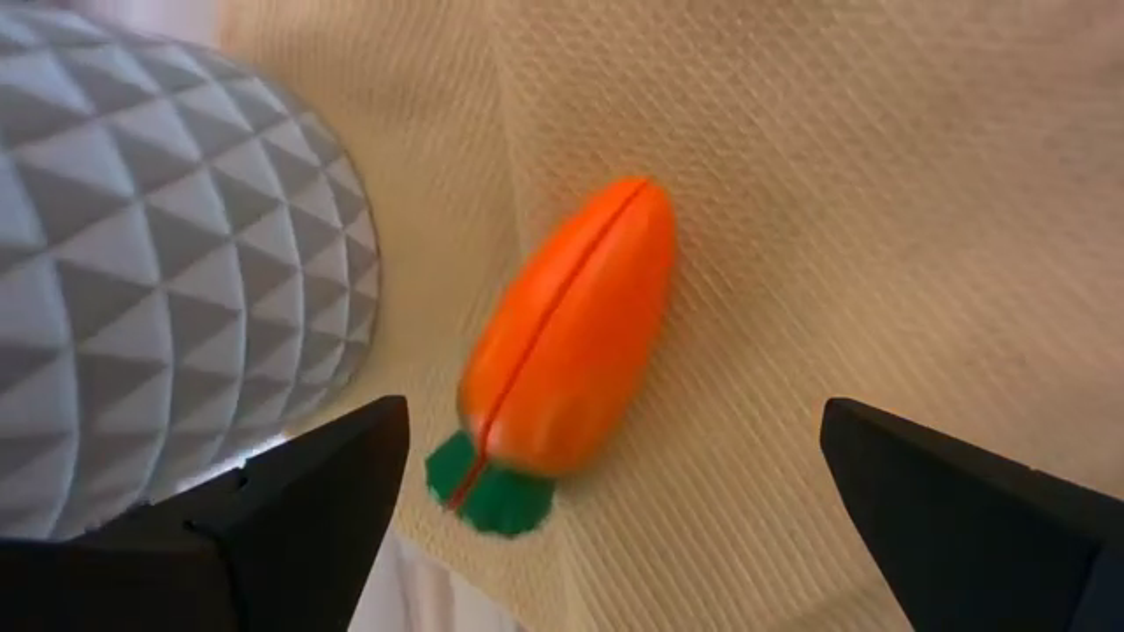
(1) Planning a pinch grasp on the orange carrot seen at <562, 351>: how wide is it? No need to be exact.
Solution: 4 cm
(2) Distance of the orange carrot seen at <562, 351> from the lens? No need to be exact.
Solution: 13 cm
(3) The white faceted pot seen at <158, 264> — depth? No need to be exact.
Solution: 11 cm
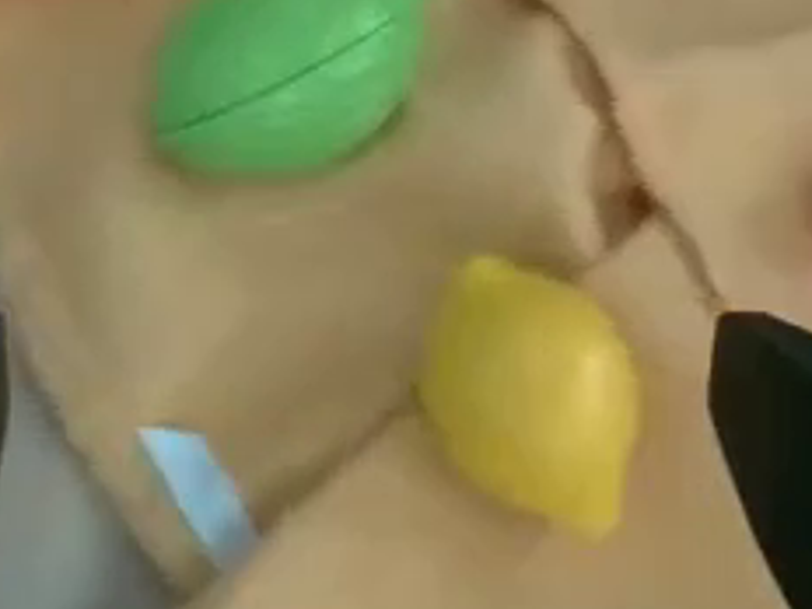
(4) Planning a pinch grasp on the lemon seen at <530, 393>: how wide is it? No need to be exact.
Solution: 5 cm
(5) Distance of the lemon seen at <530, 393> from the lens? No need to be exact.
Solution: 22 cm
